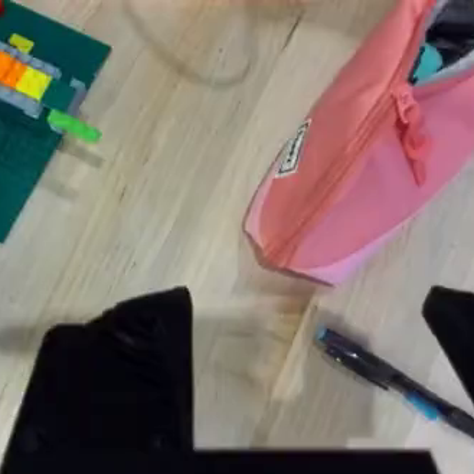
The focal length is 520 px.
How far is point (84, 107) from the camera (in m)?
0.370
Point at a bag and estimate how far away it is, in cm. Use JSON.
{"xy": [368, 160], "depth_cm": 28.5}
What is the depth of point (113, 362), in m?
0.122
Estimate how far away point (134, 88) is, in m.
0.374
